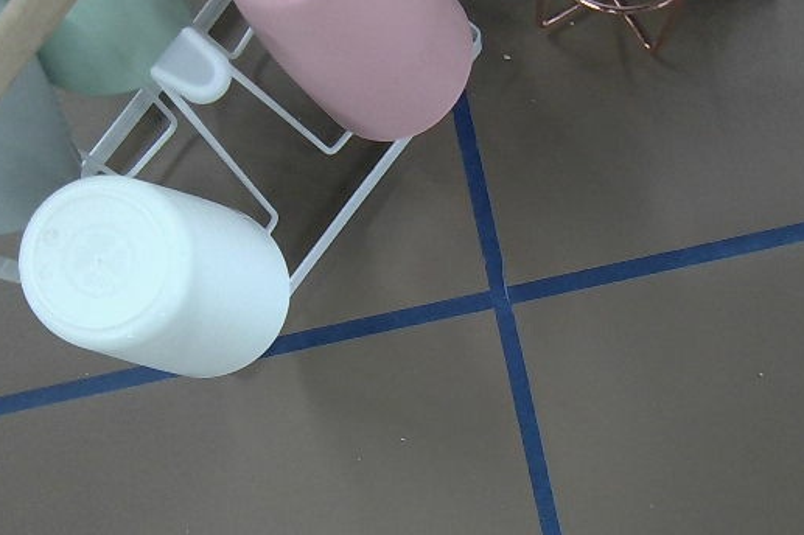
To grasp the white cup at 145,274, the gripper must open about 6 centimetres.
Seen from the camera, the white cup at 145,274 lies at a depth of 23 centimetres.
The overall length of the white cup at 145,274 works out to 10 centimetres.
